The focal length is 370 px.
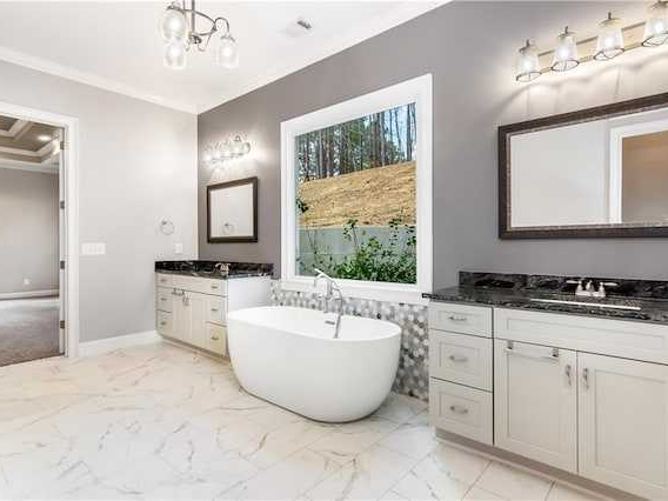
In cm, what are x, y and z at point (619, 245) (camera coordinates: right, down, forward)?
(148, -3, 189)

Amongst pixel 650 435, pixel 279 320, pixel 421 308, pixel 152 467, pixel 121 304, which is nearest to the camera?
pixel 650 435

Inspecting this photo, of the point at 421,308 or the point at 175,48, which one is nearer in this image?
the point at 175,48

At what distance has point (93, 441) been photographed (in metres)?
2.17

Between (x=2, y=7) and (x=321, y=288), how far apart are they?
3.14 meters

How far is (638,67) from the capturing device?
182cm

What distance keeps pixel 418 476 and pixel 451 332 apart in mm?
730

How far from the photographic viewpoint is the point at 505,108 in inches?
88.6

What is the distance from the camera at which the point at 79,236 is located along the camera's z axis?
150 inches

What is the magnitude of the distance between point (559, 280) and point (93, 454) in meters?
2.72

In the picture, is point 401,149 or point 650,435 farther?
point 401,149

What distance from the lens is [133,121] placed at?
13.7 ft

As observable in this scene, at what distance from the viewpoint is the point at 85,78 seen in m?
3.80

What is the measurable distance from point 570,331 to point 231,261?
3408 millimetres

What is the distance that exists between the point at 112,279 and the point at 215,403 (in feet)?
7.17

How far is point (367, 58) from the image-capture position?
295 centimetres

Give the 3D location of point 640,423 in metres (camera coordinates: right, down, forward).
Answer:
(1.24, 0.70, 1.47)

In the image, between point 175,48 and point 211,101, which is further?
point 211,101

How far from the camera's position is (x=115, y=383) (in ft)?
10.1

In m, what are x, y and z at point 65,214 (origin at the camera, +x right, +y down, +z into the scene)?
(-2.68, -0.36, 3.79)

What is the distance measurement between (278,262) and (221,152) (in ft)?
4.77

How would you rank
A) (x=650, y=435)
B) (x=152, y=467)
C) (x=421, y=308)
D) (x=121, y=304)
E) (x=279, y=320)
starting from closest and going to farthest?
(x=650, y=435) → (x=152, y=467) → (x=421, y=308) → (x=279, y=320) → (x=121, y=304)

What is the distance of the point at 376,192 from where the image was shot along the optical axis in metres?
3.08
